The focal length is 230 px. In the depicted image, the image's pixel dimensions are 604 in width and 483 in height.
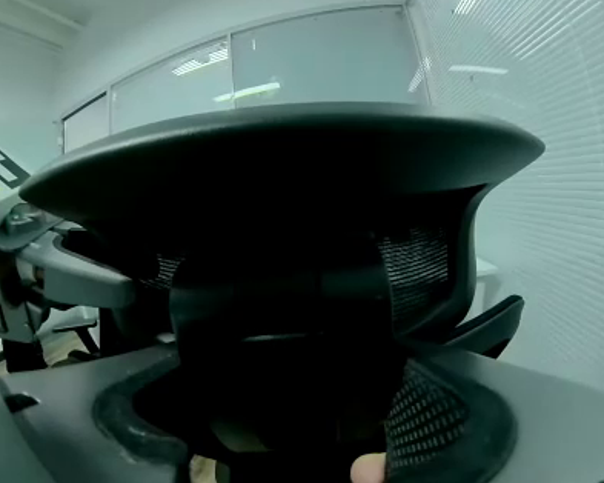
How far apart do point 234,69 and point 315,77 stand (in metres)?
0.597

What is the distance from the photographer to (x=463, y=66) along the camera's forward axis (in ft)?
2.576

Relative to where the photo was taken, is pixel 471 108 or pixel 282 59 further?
pixel 282 59

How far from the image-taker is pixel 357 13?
3.816 ft

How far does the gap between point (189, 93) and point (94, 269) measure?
1.843 meters

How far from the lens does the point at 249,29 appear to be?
50.37 inches

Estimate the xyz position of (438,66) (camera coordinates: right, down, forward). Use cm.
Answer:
(79.4, -97.3, 100.1)

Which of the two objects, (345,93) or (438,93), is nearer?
(438,93)

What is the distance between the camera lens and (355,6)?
45.06 inches

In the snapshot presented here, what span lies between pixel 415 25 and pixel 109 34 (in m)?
2.884

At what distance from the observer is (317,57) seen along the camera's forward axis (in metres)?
1.271

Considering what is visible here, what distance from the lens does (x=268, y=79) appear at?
134.1 cm

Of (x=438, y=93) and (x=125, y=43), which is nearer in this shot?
(x=438, y=93)

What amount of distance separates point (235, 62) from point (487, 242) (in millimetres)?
1891

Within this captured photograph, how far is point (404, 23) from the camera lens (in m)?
1.135

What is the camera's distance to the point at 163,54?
1388 millimetres

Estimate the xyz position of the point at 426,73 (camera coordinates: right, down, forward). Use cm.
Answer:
(81.1, -105.6, 116.2)

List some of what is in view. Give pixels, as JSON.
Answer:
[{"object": "backrest", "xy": [285, 174]}]
